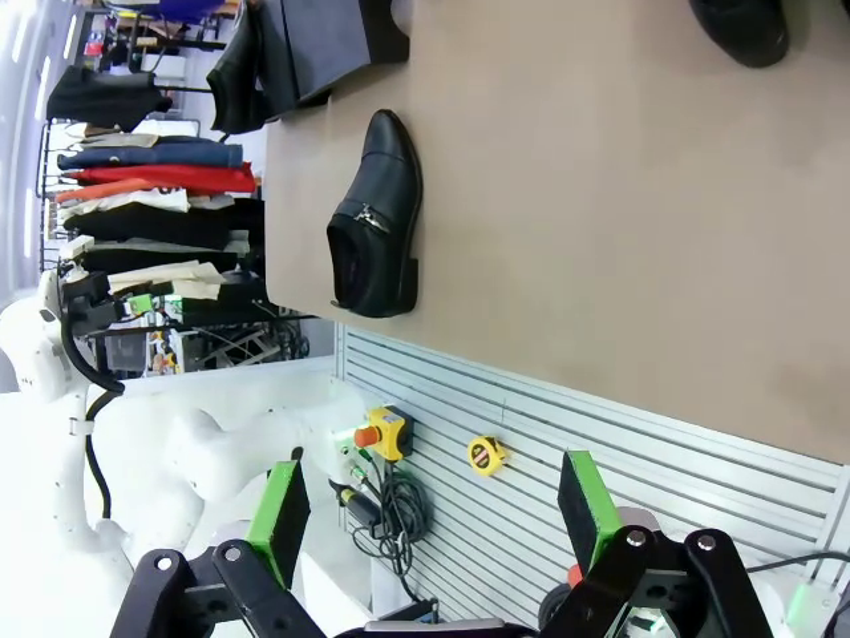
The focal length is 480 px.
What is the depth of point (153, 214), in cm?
159.2
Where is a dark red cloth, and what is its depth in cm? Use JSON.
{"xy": [205, 180], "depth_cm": 168.6}
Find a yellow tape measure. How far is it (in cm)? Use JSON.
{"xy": [485, 455], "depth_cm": 71.3}
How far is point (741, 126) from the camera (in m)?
0.29
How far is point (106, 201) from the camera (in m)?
1.46
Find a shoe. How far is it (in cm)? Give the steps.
Location: (369, 229)
Edge pixels: (336, 211), (417, 215)
Size in pixels = sqrt((417 - 336)^2 + (215 - 211)^2) = 81 px
True size: about 10.0 cm
Depth = focal length * true size / size in pixels = 480 * 10.0 / 81 = 59.3 cm
